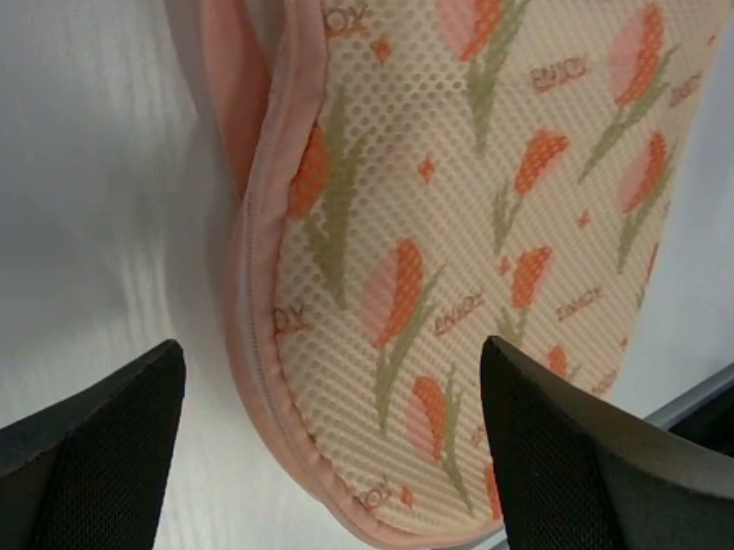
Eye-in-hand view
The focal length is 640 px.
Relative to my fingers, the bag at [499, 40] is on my right.
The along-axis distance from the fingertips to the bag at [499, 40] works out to 6.5 centimeters.
